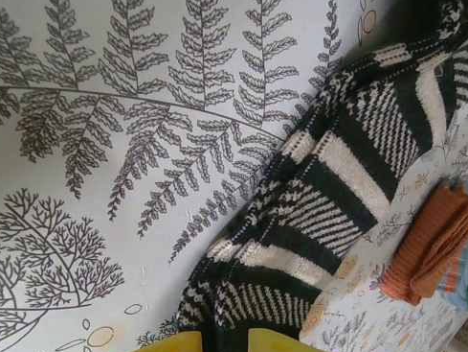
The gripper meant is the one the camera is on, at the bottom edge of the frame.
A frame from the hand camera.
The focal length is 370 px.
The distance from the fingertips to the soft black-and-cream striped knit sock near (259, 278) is 2.1 inches.
